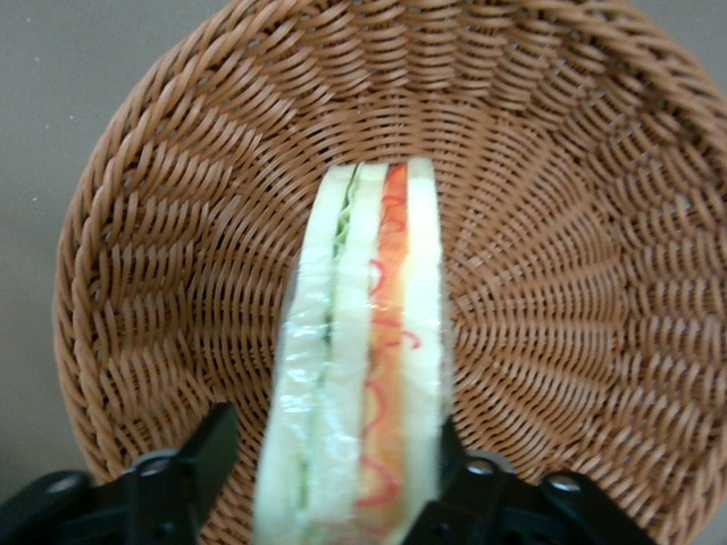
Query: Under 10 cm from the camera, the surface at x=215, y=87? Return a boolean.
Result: false
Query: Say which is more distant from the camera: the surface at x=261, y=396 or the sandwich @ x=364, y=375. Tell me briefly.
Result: The surface at x=261, y=396 lies farther out.
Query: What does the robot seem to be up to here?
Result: Picking up or placing food
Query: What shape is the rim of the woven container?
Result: Round
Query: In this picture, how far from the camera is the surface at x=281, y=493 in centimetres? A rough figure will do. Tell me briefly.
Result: 13 cm from the camera.
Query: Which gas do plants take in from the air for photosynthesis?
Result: Carbon dioxide
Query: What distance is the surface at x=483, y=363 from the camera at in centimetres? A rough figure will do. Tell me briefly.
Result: The surface at x=483, y=363 sits about 22 cm away.
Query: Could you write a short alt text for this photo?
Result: A robot gripper holds a plastic-wrapped sandwich over a round wicker basket.
